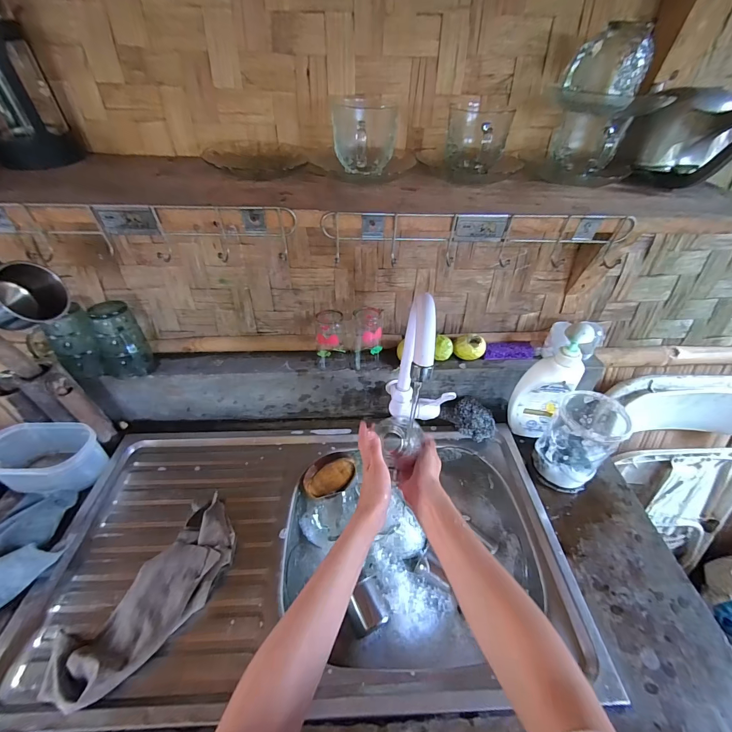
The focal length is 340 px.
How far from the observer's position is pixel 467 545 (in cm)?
37.5

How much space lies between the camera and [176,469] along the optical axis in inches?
24.29

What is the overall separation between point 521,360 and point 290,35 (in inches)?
24.22

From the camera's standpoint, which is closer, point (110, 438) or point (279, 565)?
point (279, 565)

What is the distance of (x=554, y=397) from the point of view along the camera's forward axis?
59.7cm

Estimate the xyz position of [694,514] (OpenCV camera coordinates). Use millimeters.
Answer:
(821, 372, 849)

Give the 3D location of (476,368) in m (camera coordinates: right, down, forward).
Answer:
(0.210, 0.004, 0.647)

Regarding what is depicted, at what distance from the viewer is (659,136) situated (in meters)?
0.44

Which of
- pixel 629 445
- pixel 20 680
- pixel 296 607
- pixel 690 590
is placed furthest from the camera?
pixel 629 445

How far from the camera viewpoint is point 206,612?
1.502 feet

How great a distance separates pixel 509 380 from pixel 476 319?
0.14 m

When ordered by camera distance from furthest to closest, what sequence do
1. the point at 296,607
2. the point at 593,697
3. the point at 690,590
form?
the point at 690,590
the point at 296,607
the point at 593,697

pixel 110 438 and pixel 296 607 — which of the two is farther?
pixel 110 438

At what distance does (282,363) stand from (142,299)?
0.28 metres

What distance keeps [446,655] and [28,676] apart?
20.56 inches

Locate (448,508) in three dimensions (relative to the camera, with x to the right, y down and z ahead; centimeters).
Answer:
(10.0, 17.3, 41.3)

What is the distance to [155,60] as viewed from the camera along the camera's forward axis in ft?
1.45

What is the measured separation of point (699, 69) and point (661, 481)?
77.0 centimetres

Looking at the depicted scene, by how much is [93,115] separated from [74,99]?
2.6 cm

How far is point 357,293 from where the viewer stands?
2.106ft

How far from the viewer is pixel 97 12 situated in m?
0.42

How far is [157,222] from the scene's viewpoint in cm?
36.7

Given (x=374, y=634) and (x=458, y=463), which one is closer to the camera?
(x=374, y=634)
